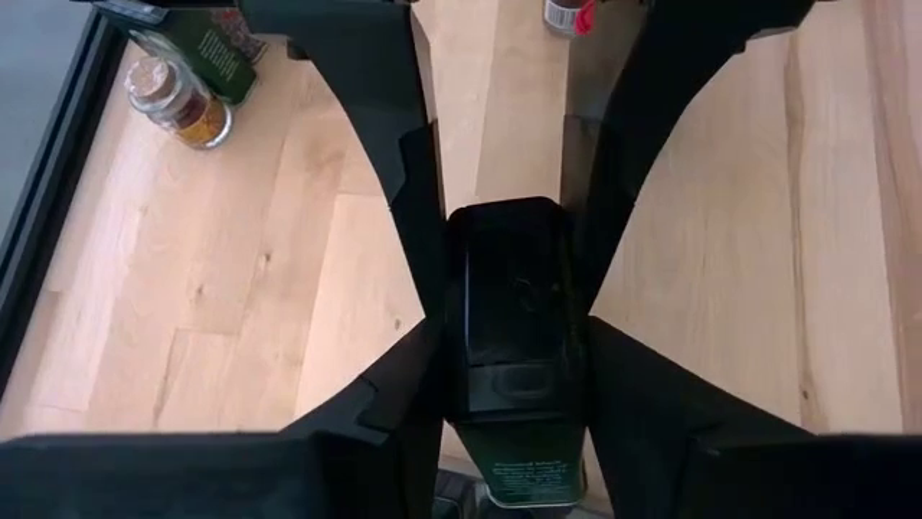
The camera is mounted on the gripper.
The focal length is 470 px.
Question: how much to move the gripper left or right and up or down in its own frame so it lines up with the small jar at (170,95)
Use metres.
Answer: Left 0.196 metres and up 0.056 metres

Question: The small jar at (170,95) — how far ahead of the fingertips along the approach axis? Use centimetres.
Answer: 21.3 centimetres

